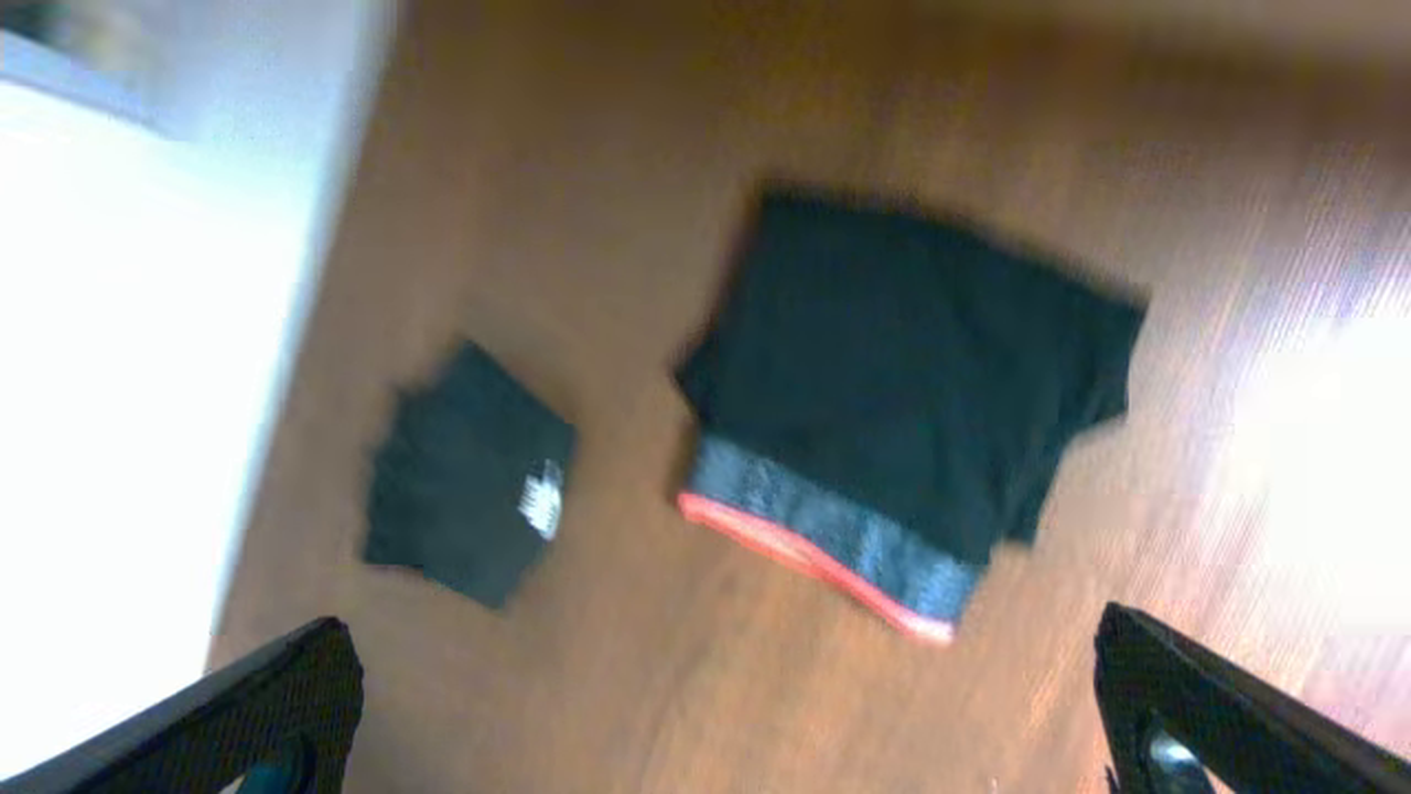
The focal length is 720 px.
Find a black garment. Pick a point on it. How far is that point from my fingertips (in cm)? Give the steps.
Where the fingertips would meet: at (697, 657), depth ≈ 9.5 cm
Black garment: at (916, 362), depth ≈ 39.4 cm
Forward = object depth - fingertip depth = 39.4 - 9.5 = 29.9 cm
Right of the fingertips ≈ 12.0 cm
Down from the fingertips ≈ -5.2 cm
Distance = √(forward² + right² + down²) = √(29.9² + 12.0² + (-5.2)²) = 32.6 cm
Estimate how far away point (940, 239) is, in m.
0.392
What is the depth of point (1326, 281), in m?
0.350
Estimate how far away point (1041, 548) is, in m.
0.394
